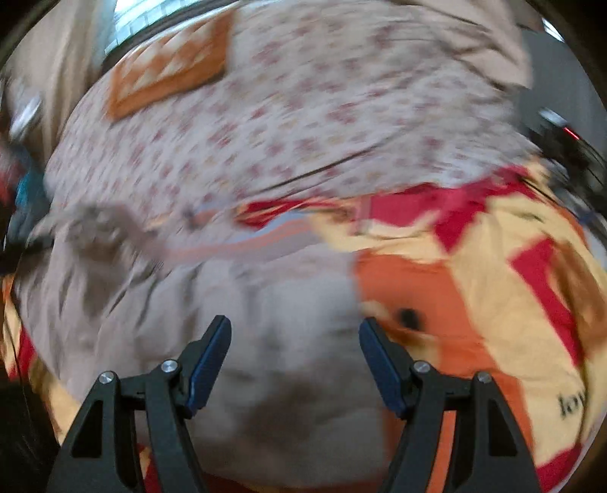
What's the camera's distance to the point at <349, 148>?

The distance between the lens and the point at <349, 148> is 15.7 inches.

What's the camera's distance to the point at <142, 185>?

The distance between the lens and the point at <142, 185> is 18.3 inches.

What's the camera's distance to the point at <362, 249>?

The distance between the lens and the point at <362, 249> is 11.4 inches.

What's the camera's distance to the point at <313, 324>?

The distance between the lens and the point at <313, 324> is 7.8 inches.

What's the camera's distance to the point at <151, 216>?

The distance between the lens and the point at <151, 216> is 19.1 inches.

What's the camera's distance to the point at <480, 282>?

The distance between the lens and the point at <480, 282> is 8.2 inches.

